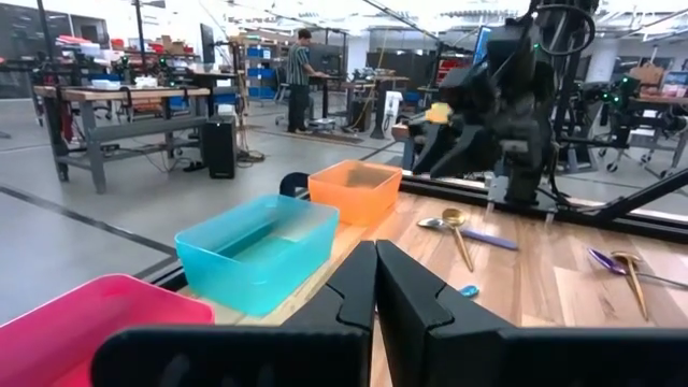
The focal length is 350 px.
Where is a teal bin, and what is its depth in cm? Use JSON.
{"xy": [254, 251], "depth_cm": 48.9}
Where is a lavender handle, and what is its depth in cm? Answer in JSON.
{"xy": [496, 241], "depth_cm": 56.0}
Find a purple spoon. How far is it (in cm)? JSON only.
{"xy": [605, 261], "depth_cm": 50.4}
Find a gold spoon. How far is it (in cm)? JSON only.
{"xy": [455, 216], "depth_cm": 62.4}
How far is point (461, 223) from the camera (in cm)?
61.6
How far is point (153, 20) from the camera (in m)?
4.450
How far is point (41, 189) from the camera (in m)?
3.040
